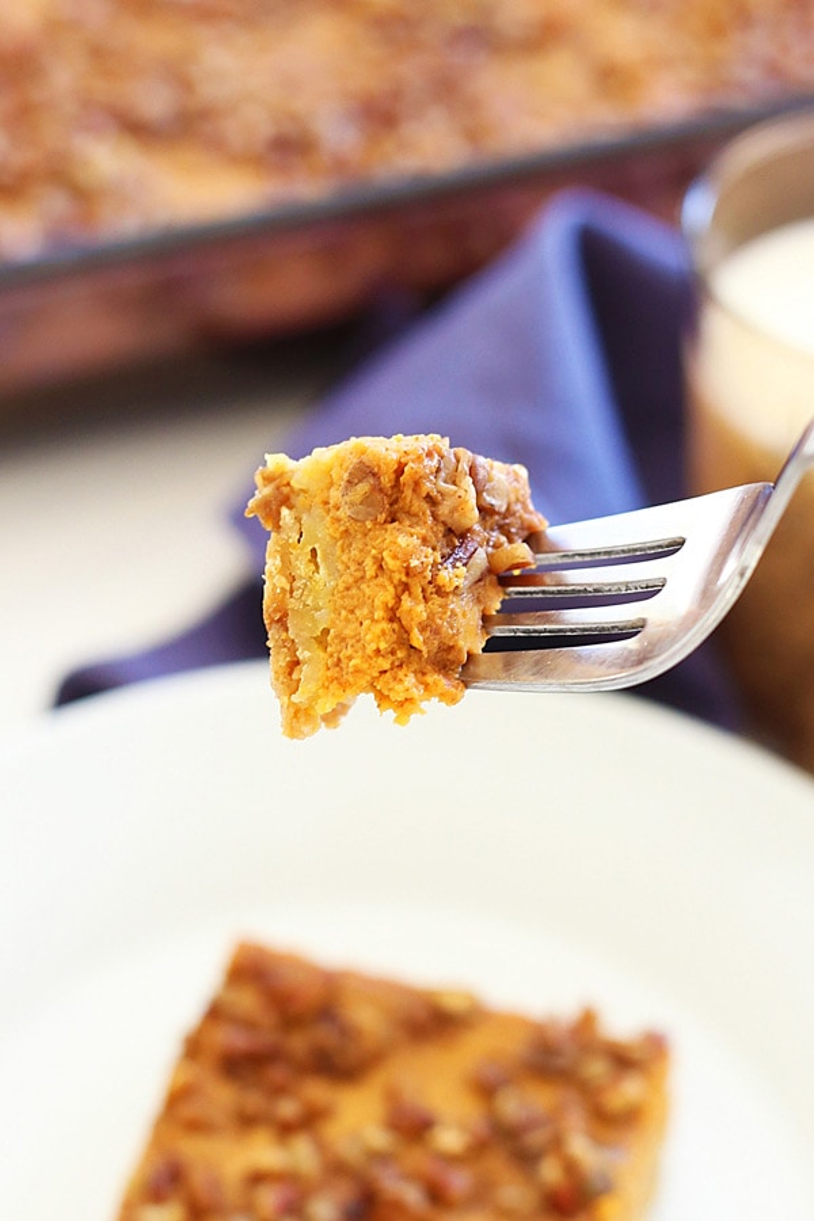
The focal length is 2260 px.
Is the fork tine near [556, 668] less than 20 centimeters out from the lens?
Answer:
No
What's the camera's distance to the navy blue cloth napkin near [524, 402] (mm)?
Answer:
412 millimeters
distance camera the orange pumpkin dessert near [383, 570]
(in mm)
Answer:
278 millimeters
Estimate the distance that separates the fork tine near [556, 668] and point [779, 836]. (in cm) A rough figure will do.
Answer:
8 centimeters
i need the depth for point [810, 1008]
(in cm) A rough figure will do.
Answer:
34 centimeters
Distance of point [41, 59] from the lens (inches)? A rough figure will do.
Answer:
19 inches
